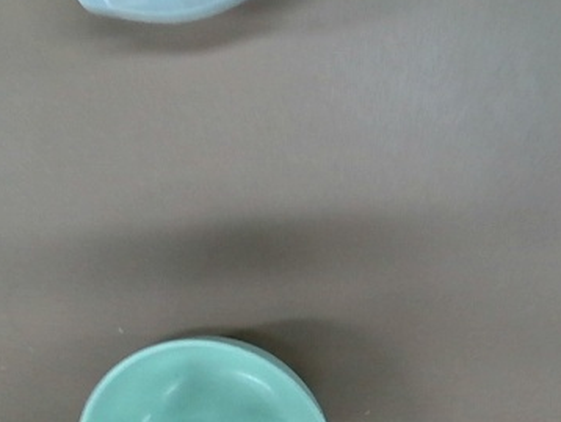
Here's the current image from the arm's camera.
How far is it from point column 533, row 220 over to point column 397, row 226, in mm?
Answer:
70 millimetres
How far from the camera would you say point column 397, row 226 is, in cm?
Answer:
32.2 centimetres
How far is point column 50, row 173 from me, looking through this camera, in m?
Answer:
0.344 metres
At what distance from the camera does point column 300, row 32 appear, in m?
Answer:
0.320 metres
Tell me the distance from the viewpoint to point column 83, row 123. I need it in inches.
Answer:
13.3 inches
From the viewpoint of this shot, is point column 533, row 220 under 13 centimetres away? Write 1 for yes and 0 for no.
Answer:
0
